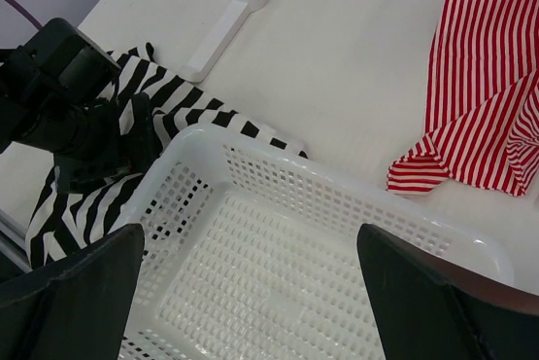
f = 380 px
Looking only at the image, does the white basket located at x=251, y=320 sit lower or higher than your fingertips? lower
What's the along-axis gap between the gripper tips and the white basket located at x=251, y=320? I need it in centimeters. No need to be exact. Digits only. 8
